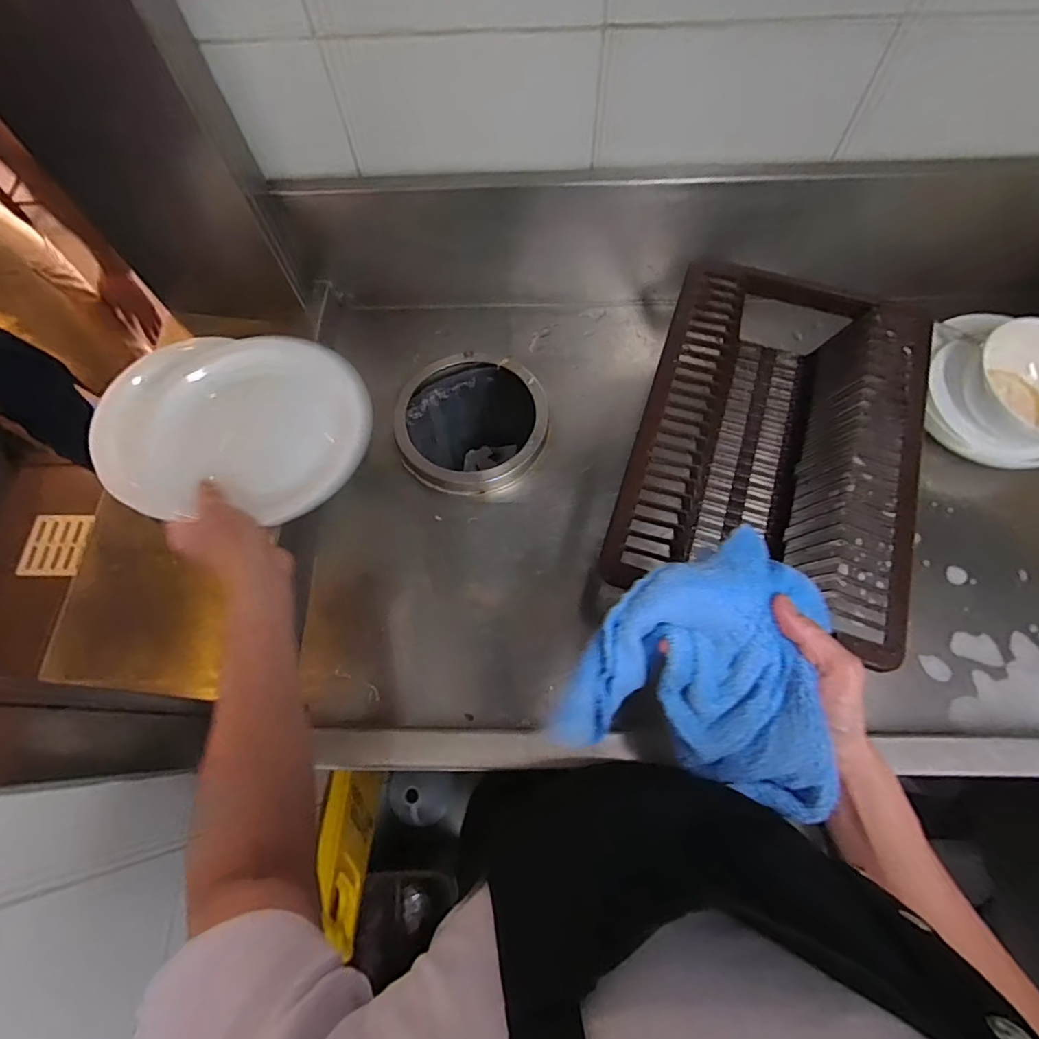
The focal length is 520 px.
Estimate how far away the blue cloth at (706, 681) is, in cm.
42.7
